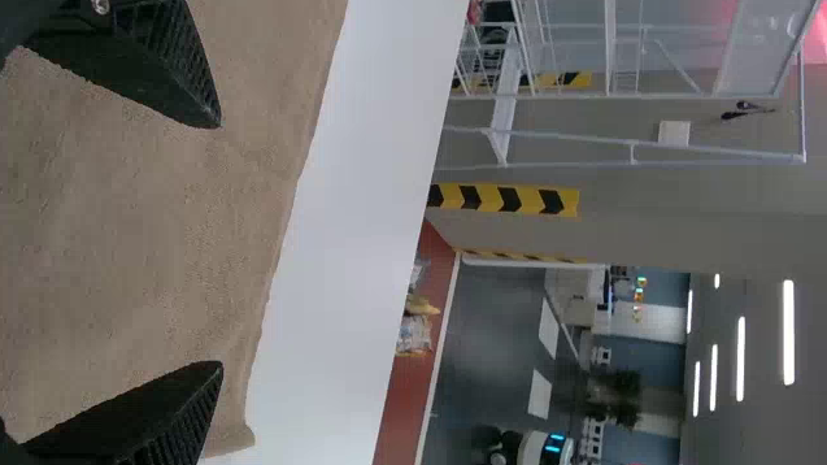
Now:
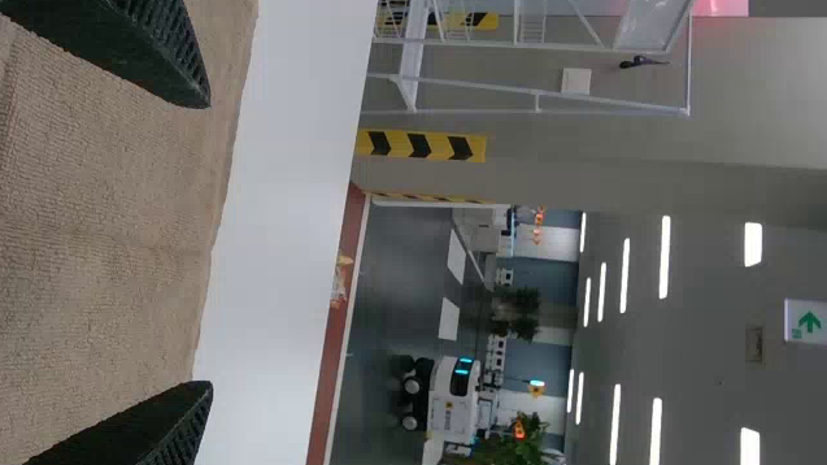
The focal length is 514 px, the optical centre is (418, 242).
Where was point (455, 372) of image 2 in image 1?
[545, 448]
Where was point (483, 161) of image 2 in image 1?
[576, 216]
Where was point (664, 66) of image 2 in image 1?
[772, 115]
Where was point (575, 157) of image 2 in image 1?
[675, 210]
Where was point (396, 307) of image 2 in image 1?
[484, 372]
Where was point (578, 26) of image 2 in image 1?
[674, 76]
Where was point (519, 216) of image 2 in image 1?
[617, 291]
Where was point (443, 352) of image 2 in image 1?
[533, 428]
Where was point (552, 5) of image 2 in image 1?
[646, 60]
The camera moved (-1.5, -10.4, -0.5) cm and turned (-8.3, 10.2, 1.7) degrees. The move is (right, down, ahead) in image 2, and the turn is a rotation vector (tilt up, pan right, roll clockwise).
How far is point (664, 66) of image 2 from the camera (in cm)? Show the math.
Match in image 1: (772, 115)
Lens distortion: small
Corrected for the turn = (772, 115) rotated by (8.3, -10.2, -1.7) degrees = (658, 41)
Disparity in y = 41 − 66 = -25 px
Pixels from centre = 41 − 242 = -201 px
Depth = (focal length × move down − pixels from centre × move ahead) ÷ disparity = (514 × (-10.4) − (-201) × (-0.5)) ÷ (-25) = (-5345.6 − 100.5) ÷ (-25) = -5446.1 ÷ (-25) = 217.8 cm
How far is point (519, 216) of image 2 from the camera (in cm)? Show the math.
Match in image 1: (617, 291)
Lens distortion: small
Corrected for the turn = (617, 291) rotated by (8.3, -10.2, -1.7) degrees = (517, 211)
Disparity in y = 211 − 216 = -5 px, too small to triangulate
Depth by eye ≈ 1164.4 cm
